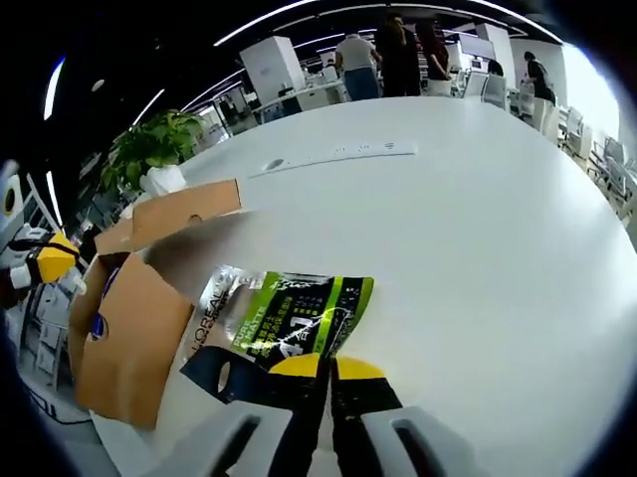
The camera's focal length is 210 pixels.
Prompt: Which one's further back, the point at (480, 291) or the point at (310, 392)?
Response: point at (480, 291)

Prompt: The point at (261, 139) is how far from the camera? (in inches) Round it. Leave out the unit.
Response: 23

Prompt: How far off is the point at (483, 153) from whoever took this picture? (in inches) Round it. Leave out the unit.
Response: 9

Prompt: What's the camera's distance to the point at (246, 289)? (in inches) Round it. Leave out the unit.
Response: 7

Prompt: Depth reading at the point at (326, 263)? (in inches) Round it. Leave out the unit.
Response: 7

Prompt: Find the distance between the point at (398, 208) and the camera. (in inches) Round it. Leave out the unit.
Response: 8

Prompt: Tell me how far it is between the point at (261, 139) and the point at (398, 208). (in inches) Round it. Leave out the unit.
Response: 23

